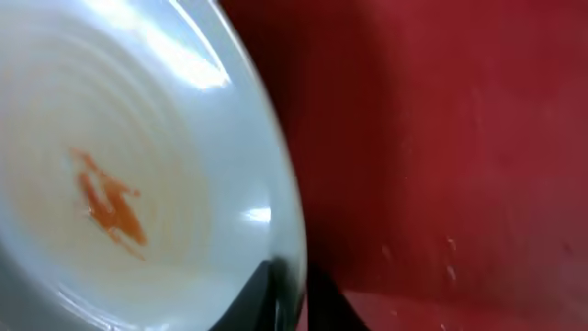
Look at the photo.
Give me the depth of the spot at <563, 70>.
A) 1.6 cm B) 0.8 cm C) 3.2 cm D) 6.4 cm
D
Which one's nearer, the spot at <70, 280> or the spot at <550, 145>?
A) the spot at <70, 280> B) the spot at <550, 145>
B
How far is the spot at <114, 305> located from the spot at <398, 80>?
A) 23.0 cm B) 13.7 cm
B
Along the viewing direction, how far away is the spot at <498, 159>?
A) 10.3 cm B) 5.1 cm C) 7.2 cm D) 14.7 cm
C
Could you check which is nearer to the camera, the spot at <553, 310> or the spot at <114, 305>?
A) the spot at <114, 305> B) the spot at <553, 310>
B
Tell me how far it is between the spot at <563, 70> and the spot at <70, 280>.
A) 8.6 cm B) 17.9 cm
B
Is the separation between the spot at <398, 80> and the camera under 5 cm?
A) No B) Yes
A
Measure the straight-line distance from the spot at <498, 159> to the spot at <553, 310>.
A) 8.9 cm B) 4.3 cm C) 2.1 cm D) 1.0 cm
B
